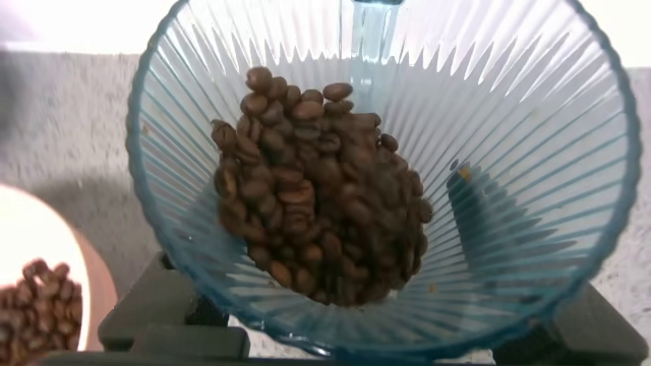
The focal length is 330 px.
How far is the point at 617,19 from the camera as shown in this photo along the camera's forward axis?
0.837 feet

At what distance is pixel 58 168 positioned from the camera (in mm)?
239

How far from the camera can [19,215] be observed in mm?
164

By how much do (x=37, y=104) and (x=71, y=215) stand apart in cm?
10.7

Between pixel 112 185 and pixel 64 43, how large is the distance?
0.491 ft

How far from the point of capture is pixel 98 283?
0.150 m

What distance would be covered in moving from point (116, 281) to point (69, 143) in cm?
11.8

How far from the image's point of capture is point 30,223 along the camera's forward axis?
6.65 inches

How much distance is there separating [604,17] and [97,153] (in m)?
0.402

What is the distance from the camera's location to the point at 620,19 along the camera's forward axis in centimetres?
25.5

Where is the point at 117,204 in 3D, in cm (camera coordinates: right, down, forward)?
(-14.3, 1.3, 22.8)

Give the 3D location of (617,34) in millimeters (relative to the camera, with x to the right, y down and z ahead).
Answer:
(240, -124, 267)

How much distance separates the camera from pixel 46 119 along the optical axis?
0.834ft

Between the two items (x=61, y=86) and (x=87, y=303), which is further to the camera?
(x=61, y=86)

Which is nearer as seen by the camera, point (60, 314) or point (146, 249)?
point (60, 314)

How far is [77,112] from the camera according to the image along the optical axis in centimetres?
25.8

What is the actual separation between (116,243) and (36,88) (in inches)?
6.26

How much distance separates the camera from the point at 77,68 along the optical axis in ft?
0.900

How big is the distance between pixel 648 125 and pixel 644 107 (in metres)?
0.019

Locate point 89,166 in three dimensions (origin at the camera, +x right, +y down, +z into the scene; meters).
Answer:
(-0.172, -0.015, 0.241)

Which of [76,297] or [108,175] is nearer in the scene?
[76,297]

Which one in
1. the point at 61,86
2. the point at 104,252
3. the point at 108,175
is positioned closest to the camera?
the point at 104,252

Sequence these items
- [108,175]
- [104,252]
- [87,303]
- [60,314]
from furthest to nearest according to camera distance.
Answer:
[108,175] > [104,252] > [60,314] > [87,303]
